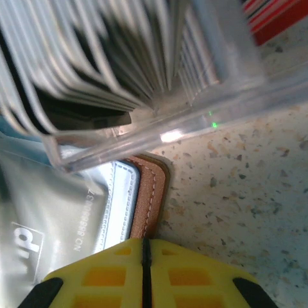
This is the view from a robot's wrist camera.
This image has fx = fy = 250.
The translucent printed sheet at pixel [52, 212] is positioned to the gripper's left.
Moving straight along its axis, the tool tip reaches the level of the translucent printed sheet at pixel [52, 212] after 0.01m.
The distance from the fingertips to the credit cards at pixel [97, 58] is 0.07m.
